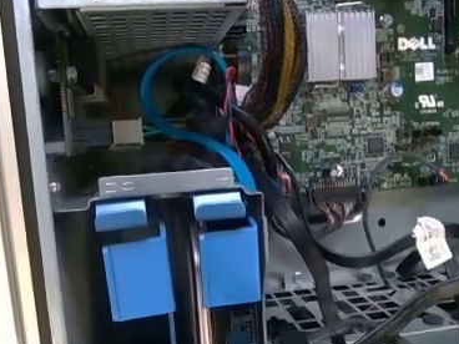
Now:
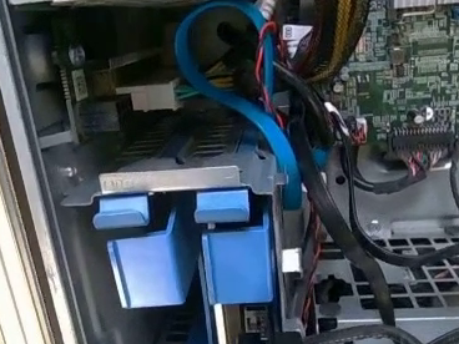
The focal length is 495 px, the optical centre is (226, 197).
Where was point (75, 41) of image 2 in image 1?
[70, 63]
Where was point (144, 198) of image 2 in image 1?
[141, 202]
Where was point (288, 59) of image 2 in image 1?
[239, 106]
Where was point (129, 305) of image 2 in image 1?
[118, 318]
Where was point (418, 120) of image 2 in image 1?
[333, 174]
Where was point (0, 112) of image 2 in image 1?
[16, 106]
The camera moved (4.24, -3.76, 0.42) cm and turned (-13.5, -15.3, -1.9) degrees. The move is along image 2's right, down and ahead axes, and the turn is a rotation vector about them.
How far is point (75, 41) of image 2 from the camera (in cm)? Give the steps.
Same point in image 1: (70, 63)
Lens distortion: small
Corrected for the turn = (70, 63) rotated by (13.5, 15.3, 1.9) degrees = (206, -67)
Disparity in x = 206 - 75 = 131 px
Pixels from centre = 206 - 226 = -20 px
Depth = (focal length * move right - pixels from centre * move ahead) / disparity = (495 * 4.24 - (-20) * 0.42) / 131 = (2098.8 - (-8.4)) / 131 = 2107.2 / 131 = 16.1 cm
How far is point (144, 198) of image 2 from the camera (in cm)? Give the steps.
Same point in image 1: (141, 202)
Lens distortion: small
Corrected for the turn = (141, 202) rotated by (13.5, 15.3, 1.9) degrees = (276, 83)
Disparity in x = 276 - 144 = 132 px
Pixels from centre = 276 - 226 = 50 px
Depth = (focal length * move right - pixels from centre * move ahead) / disparity = (495 * 4.24 - 50 * 0.42) / 132 = (2098.8 - 21) / 132 = 2077.8 / 132 = 15.7 cm
